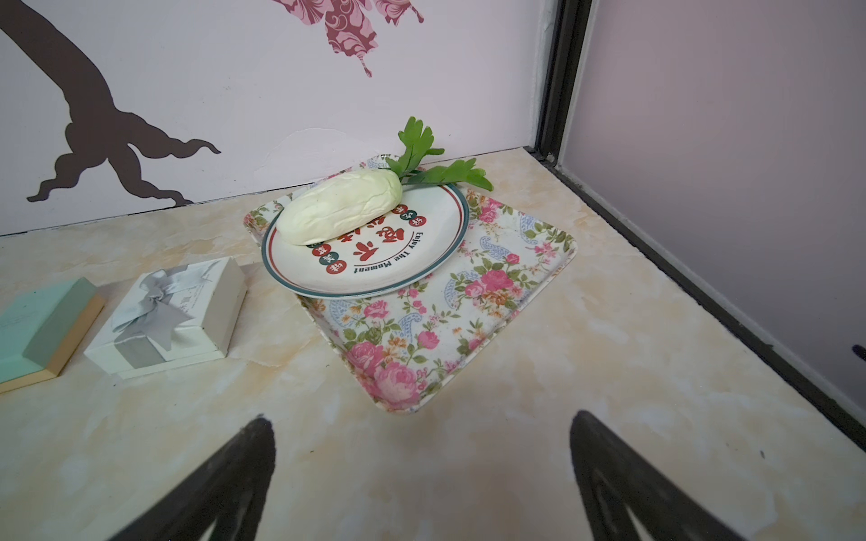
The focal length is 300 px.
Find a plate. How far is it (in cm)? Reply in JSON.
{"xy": [422, 244], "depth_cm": 29.7}
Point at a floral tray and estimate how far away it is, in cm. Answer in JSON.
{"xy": [515, 300], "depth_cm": 24.9}
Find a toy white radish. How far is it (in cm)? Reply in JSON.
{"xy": [337, 210], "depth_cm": 29.5}
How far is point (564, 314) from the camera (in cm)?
23.9
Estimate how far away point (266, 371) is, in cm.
22.3
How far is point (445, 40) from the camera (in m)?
0.386
